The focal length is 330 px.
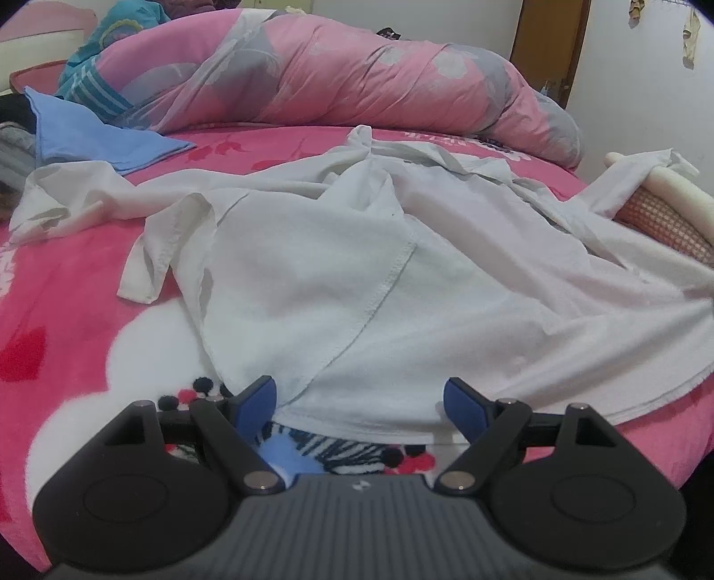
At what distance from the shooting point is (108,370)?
5.54 inches

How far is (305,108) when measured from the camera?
56.0 centimetres

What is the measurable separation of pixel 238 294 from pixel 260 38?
0.575 metres

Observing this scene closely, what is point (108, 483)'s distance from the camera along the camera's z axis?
0.047 metres

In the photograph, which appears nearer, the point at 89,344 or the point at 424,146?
the point at 89,344

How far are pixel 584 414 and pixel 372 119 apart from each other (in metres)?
0.687

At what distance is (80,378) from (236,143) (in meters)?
0.465

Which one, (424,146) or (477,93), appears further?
(477,93)

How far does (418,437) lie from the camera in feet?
0.471

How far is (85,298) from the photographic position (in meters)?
0.173

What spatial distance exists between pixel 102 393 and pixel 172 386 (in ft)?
0.136

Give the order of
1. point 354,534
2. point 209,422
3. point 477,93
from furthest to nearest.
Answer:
point 477,93 → point 209,422 → point 354,534

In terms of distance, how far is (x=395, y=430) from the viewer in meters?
0.144

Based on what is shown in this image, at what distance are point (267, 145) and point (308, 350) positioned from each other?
1.464 feet

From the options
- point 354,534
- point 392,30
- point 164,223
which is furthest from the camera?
point 392,30

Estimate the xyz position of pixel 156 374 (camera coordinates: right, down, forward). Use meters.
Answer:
(-0.106, 0.036, 0.149)

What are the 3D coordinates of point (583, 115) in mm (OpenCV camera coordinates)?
(1301, -1112, 1375)

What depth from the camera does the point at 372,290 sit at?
0.589 feet

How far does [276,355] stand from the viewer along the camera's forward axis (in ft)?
0.506

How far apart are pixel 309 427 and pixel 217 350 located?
61mm

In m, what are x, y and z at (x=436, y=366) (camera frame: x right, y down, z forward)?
(0.037, 0.029, 0.158)

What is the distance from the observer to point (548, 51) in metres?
1.462

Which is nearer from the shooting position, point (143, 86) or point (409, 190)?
point (409, 190)
